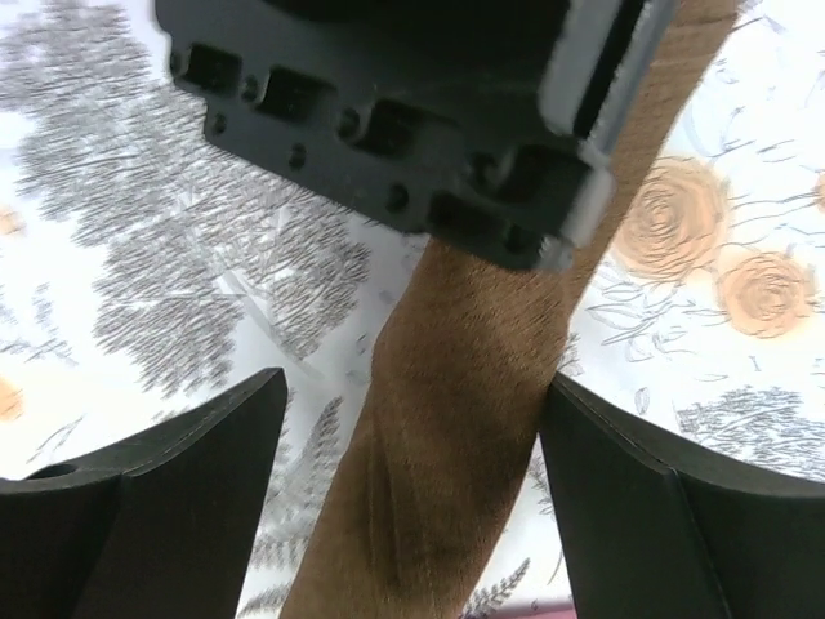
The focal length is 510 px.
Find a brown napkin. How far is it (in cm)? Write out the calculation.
Location: (422, 495)
Edges: (417, 268), (565, 335)
Size in the image = √((565 - 417)² + (335 - 268)²) = 162 px
True size ≈ 4.4 cm
Depth = focal length · true size / size in the image = 510 · 4.4 / 162 = 13.9 cm
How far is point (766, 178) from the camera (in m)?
0.156
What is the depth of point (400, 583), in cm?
14.6
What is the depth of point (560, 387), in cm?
12.7
